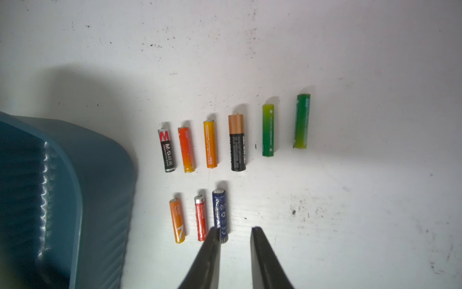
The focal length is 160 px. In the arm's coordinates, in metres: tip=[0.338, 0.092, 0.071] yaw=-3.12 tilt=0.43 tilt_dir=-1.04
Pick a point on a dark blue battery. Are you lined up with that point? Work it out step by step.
Dark blue battery: at (219, 194)
Where the gripper would land: (246, 193)
Offset right in the picture ≈ -0.025 m
Offset up in the picture ≈ 0.001 m
Picture right, in the arm's axes = (cos(yaw), sin(yaw)) = (cos(-3.12), sin(-3.12)) = (-1.000, -0.022)
Picture up, in the arm's axes = (-sin(yaw), cos(yaw)) = (0.022, -1.000)
Move = offset right × picture right + offset up × picture up = -0.025 × (-1.000, -0.022) + 0.001 × (0.022, -1.000) = (0.025, 0.000) m
Goal = tip + move = (0.338, 0.092) + (0.025, 0.000) = (0.363, 0.092) m
Length of the move = √(0.025² + 0.000²) = 0.025 m
Lined up (within 0.02 m)? 0.025 ≥ 0.02, so no
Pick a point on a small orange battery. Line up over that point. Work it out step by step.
Small orange battery: at (175, 204)
Where the gripper would land: (246, 193)
Offset right in the picture ≈ -0.072 m
Offset up in the picture ≈ -0.015 m
Picture right, in the arm's axes = (cos(yaw), sin(yaw)) = (cos(-3.12), sin(-3.12)) = (-1.000, -0.022)
Picture up, in the arm's axes = (-sin(yaw), cos(yaw)) = (0.022, -1.000)
Move = offset right × picture right + offset up × picture up = -0.072 × (-1.000, -0.022) + (-0.015) × (0.022, -1.000) = (0.072, 0.017) m
Goal = tip + move = (0.338, 0.092) + (0.072, 0.017) = (0.410, 0.109) m
Length of the move = √(0.072² + 0.017²) = 0.074 m
Lined up before the move (within 0.02 m)? 0.074 ≥ 0.02, so no
